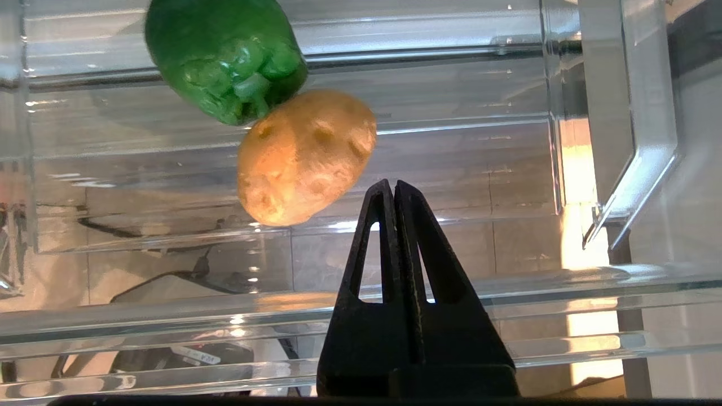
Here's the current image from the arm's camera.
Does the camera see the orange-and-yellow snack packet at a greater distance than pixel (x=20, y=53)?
No orange-and-yellow snack packet visible
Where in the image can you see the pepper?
(x=225, y=56)
